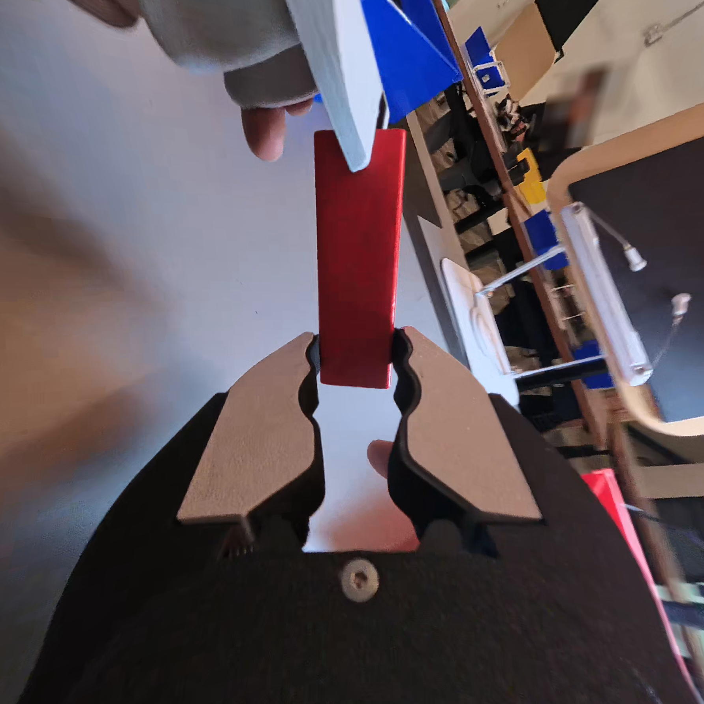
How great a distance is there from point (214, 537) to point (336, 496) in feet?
0.462

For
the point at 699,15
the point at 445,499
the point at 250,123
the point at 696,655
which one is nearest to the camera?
the point at 445,499

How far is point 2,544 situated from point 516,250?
175.5 centimetres

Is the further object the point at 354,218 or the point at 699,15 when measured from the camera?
the point at 699,15

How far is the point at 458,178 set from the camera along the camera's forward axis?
2004mm

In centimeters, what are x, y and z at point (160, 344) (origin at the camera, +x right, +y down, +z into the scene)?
(-8.5, -0.3, 14.5)

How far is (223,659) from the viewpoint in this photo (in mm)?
42

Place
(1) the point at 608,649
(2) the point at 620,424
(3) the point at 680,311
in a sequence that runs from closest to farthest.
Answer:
1. (1) the point at 608,649
2. (3) the point at 680,311
3. (2) the point at 620,424

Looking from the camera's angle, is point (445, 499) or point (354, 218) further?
point (354, 218)

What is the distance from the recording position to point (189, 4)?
83mm

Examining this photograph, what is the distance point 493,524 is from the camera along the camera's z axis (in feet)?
0.196

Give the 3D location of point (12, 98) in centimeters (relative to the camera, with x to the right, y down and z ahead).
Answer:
(-13.5, -10.1, 13.2)

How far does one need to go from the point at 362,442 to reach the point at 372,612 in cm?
17.6

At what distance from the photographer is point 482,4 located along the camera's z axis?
148.03 inches

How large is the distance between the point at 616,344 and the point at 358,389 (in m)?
0.299

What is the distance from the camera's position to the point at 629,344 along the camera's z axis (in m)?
0.323

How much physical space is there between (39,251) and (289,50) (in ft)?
0.386

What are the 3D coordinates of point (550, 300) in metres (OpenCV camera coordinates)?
(0.897, -0.234, 1.411)

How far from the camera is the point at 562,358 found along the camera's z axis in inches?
53.43

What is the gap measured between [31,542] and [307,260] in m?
0.198

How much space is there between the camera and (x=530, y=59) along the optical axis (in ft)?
5.075

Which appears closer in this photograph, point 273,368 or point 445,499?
point 445,499

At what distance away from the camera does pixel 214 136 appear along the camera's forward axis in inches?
8.08
